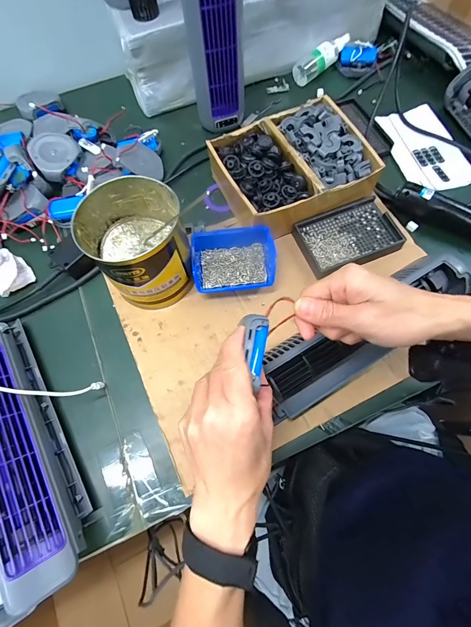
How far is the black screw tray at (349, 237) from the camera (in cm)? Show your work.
Endpoints: (302, 253), (392, 220)
Physical size ≈ 14.3 cm
Size in the image = √((392 − 302)² + (253 − 220)²) = 96 px
Focal length ≈ 310 px
Distance = focal length × physical size ÷ size in the image = 310 × 14.3 ÷ 96 = 46.2 cm
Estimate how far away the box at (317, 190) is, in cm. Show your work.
Endpoints: (224, 199), (362, 135)
Physical size ≈ 23.2 cm
Size in the image = √((362 − 224)² + (199 − 135)²) = 152 px
Distance = focal length × physical size ÷ size in the image = 310 × 23.2 ÷ 152 = 47.3 cm
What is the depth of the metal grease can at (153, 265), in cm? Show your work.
Endpoints: (139, 175), (139, 307)
Physical size ≈ 17.3 cm
Size in the image = 307 − 175 = 132 px
Distance = focal length × physical size ÷ size in the image = 310 × 17.3 ÷ 132 = 40.6 cm
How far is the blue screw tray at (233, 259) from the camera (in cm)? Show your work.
Endpoints: (191, 259), (276, 259)
Physical size ≈ 12.0 cm
Size in the image = 276 − 191 = 85 px
Distance = focal length × physical size ÷ size in the image = 310 × 12.0 ÷ 85 = 43.8 cm
